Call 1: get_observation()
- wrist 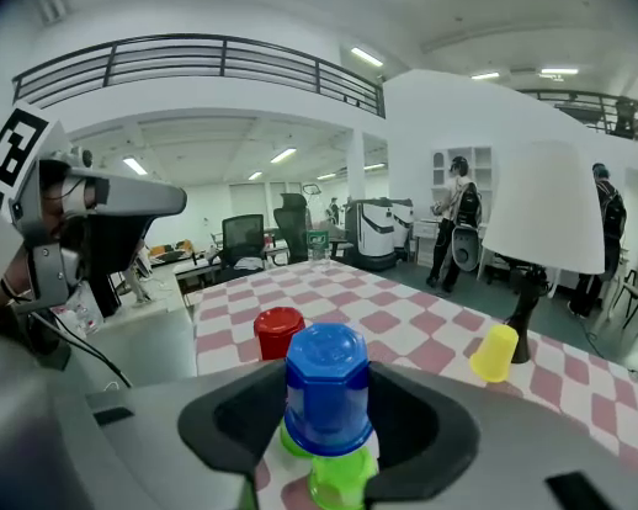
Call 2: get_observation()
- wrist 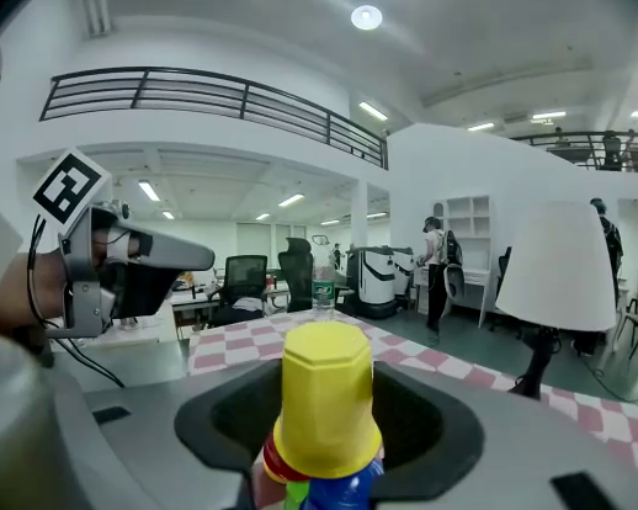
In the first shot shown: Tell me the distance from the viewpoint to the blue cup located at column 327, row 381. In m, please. About 0.07 metres
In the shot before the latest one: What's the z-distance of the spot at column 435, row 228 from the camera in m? About 2.36 metres
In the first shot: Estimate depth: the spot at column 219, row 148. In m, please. About 3.72 metres
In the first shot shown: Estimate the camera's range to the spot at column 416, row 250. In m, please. About 2.88 metres
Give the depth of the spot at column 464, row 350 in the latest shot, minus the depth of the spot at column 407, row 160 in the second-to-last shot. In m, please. -1.65 metres
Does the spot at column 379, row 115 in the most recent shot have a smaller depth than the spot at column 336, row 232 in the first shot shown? Nope
